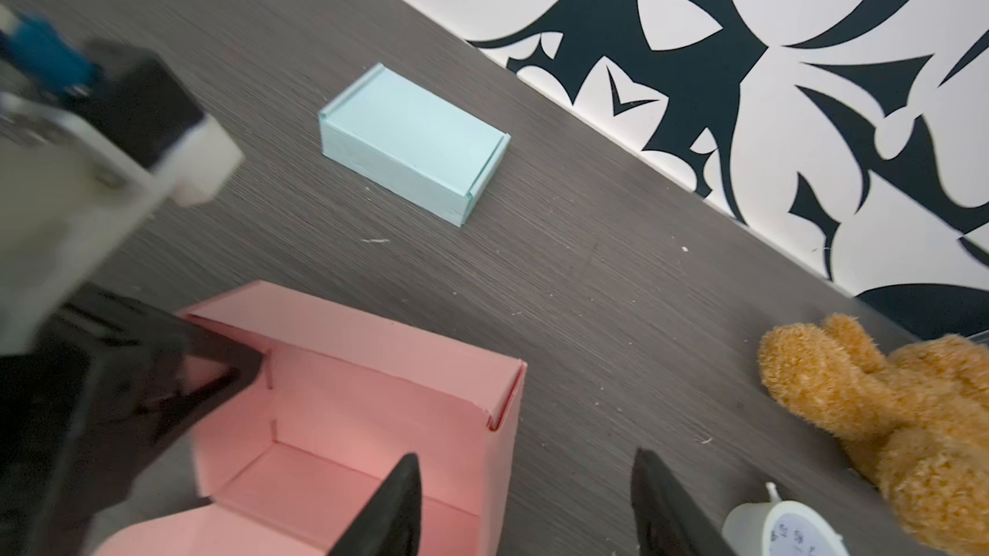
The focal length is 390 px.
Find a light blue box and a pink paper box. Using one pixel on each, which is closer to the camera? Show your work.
Light blue box: at (395, 133), depth ≈ 36.6 cm
Pink paper box: at (283, 482), depth ≈ 21.5 cm
Depths: 21.5 < 36.6
Answer: pink paper box
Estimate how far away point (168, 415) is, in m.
0.165
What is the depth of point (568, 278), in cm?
39.6
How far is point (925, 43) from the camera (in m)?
0.400
